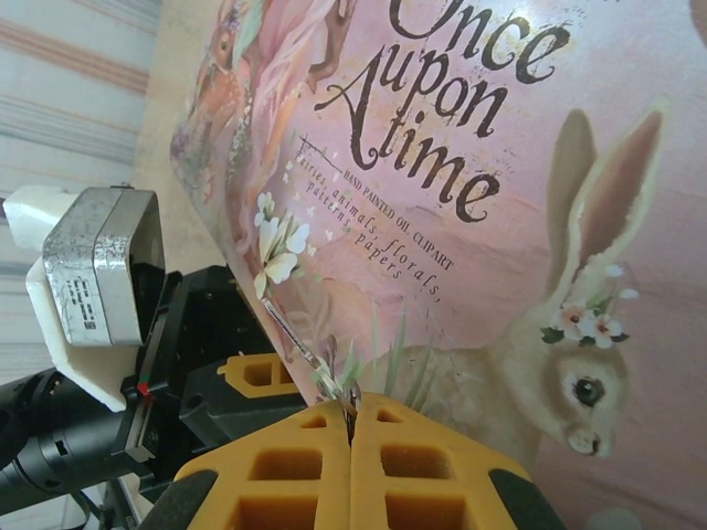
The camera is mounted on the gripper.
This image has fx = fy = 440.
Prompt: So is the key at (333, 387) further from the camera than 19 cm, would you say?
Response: Nope

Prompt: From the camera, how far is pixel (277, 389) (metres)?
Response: 0.140 m

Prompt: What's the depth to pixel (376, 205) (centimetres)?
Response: 11.3 cm

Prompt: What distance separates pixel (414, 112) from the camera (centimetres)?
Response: 10.8 cm

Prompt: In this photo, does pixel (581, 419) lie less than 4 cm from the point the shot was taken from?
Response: Nope

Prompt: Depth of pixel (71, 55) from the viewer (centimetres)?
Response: 58.2 cm

